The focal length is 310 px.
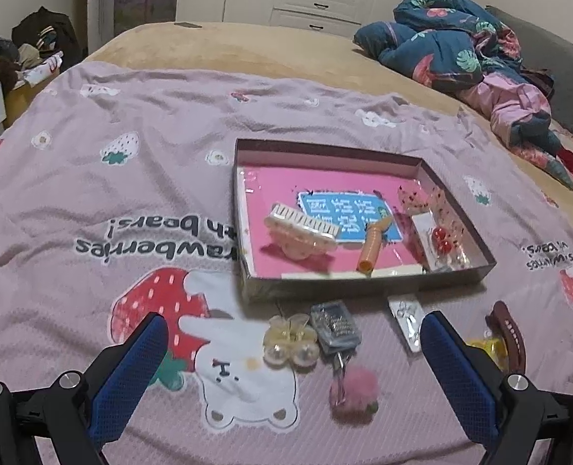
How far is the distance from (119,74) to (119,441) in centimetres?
68.7

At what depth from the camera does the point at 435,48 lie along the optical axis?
1001 millimetres

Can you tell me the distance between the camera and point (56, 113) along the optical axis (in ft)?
1.364

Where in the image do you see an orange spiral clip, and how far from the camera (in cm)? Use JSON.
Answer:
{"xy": [372, 245], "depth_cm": 32.9}

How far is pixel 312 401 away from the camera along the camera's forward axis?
21.5cm

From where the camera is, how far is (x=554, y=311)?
1.015ft

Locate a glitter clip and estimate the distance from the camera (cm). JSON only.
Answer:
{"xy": [336, 327], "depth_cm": 24.8}

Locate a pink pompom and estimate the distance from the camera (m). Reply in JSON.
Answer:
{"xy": [354, 389], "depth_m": 0.200}

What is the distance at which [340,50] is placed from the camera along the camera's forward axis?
1227mm

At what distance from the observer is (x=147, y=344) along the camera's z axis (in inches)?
3.55

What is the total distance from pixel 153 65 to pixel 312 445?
34.57 inches

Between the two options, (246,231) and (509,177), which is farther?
(509,177)

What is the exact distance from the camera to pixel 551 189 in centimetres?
65.6

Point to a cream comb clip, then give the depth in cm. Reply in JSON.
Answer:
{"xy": [301, 228], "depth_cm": 29.9}

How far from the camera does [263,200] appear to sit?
374 millimetres

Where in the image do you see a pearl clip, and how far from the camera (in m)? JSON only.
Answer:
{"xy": [291, 341], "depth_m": 0.230}

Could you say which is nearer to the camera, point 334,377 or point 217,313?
point 334,377

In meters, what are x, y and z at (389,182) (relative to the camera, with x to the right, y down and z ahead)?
(0.159, -0.077, 0.459)

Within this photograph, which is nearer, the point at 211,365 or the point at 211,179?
the point at 211,365

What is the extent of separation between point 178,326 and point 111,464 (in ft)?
0.430

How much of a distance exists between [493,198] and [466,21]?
1049 mm

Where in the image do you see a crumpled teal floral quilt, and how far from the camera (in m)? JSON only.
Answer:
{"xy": [460, 44], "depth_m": 0.944}

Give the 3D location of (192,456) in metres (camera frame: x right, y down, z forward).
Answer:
(-0.065, 0.152, 0.164)
